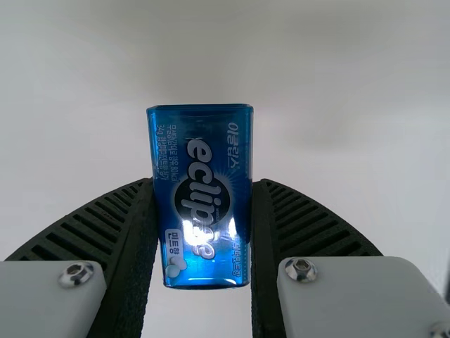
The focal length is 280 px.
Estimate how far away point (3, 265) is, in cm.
6.5
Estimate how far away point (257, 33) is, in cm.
18.1
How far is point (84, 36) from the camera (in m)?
0.193
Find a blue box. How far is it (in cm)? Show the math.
Position in the image: (200, 142)
Endpoints: (200, 105), (200, 288)
Size in pixels = 288 − 105 = 183 px
Physical size ≈ 7.1 cm
Depth = focal length × physical size / size in pixels = 280 × 7.1 / 183 = 10.9 cm
